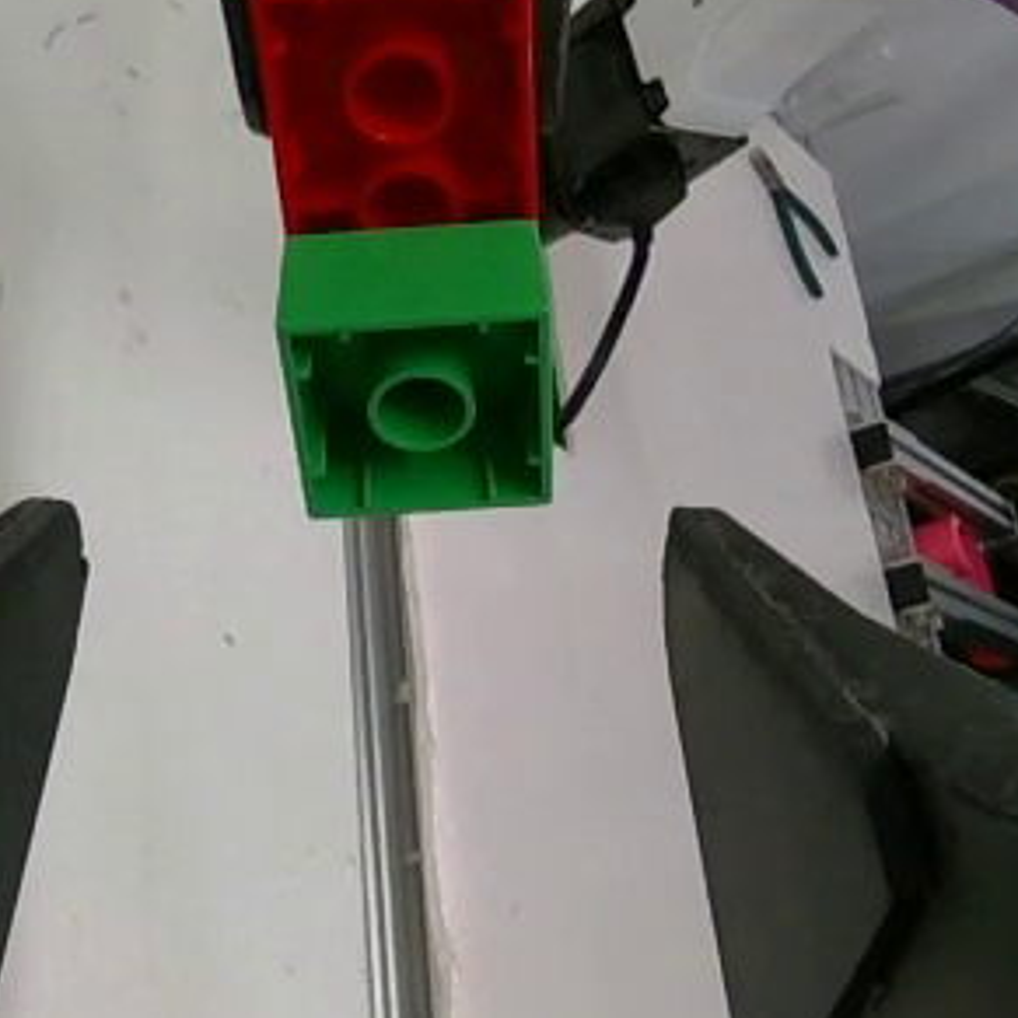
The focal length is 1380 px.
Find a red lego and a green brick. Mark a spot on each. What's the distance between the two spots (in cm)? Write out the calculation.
Red lego: pixel (397, 71), depth ~ 16.1 cm
Green brick: pixel (414, 334), depth ~ 16.7 cm
Gap across the image ~ 3.1 cm
Depth gap = 16.7 - 16.1 = 0.6 cm
Total distance = sqrt(gap across the image**2 + depth gap**2) = sqrt(3.1**2 + 0.6**2) = 3.2 cm
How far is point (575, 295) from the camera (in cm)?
73.9
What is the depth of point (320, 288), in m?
0.163
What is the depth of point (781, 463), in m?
0.881
